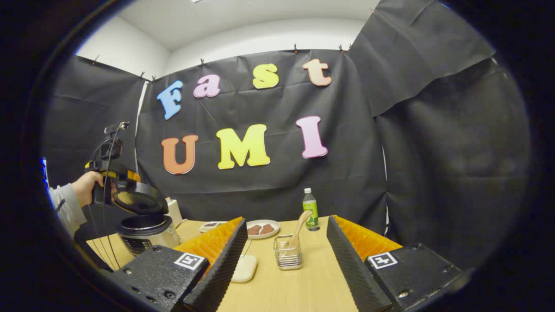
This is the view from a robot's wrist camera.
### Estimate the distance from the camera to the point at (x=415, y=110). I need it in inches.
22.0

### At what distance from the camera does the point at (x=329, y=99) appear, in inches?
41.1

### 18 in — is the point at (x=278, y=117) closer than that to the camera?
nope

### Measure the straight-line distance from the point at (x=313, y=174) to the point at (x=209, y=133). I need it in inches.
30.5

